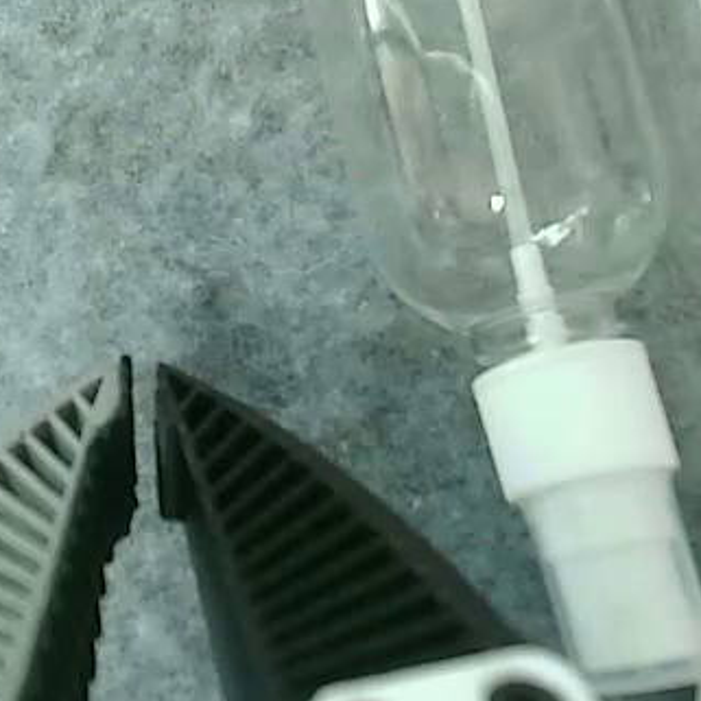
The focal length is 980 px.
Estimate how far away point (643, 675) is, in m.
0.123
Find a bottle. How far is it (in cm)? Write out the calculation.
Pixel: (481, 79)
Edge pixels: (375, 242), (661, 161)
Size in pixels = √((661 - 375)² + (242 - 161)²) = 297 px
True size ≈ 4.5 cm
Distance from the camera = focal length × true size / size in pixels = 980 × 4.5 / 297 = 14.8 cm
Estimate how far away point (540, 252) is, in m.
0.144
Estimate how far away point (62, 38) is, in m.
0.170
